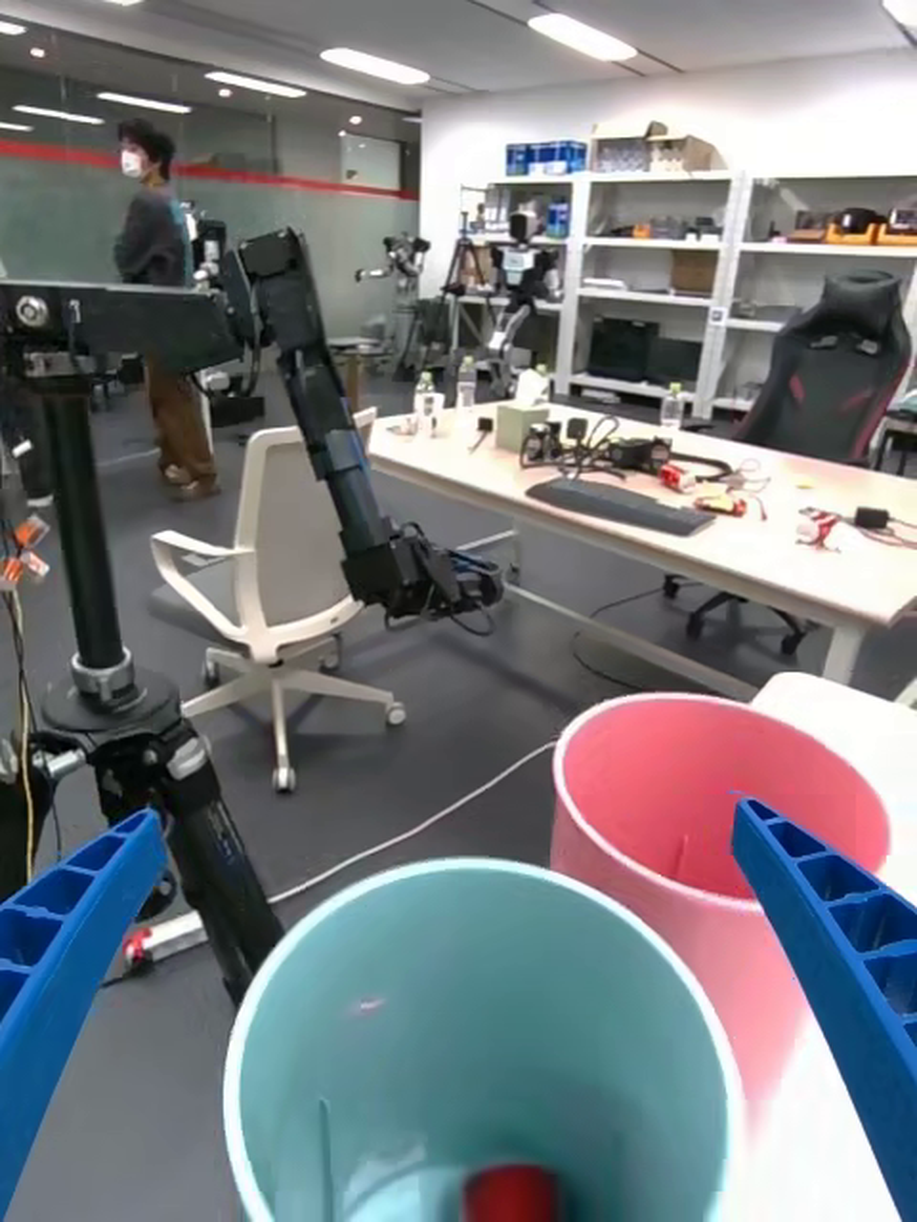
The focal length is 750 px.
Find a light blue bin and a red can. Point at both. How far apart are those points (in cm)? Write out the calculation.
Light blue bin: pixel (476, 1032), depth ≈ 33.3 cm
Red can: pixel (512, 1194), depth ≈ 33.0 cm
Gap in the image plane ≈ 7.3 cm
Depth gap = 33.3 - 33.0 = 0.3 cm
Total distance = √(gap in the image plane² + depth gap²) = √(7.3² + 0.3²) = 7.3 cm
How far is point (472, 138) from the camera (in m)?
7.266
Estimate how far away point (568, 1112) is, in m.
0.325
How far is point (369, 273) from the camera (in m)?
7.613
